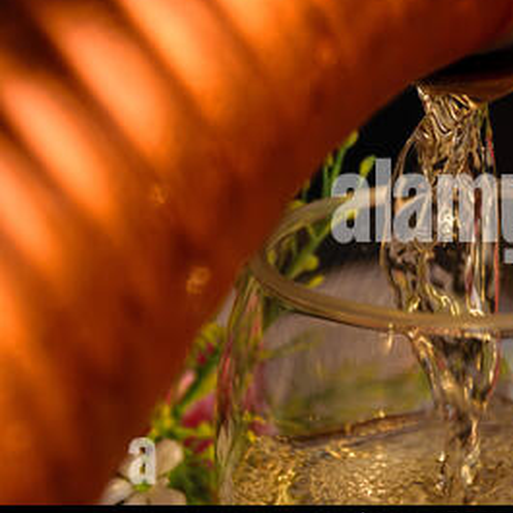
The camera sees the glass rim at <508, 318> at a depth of 31.2 cm.
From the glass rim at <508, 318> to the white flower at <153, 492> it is 12.6 cm.
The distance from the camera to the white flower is 41.2 cm.
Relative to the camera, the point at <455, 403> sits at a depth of 33.5 cm.
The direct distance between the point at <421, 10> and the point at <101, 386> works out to 7.0 cm.
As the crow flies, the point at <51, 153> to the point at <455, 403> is 11.4 cm.
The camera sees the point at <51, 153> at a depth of 23.8 cm.
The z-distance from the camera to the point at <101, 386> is 24.4 cm.
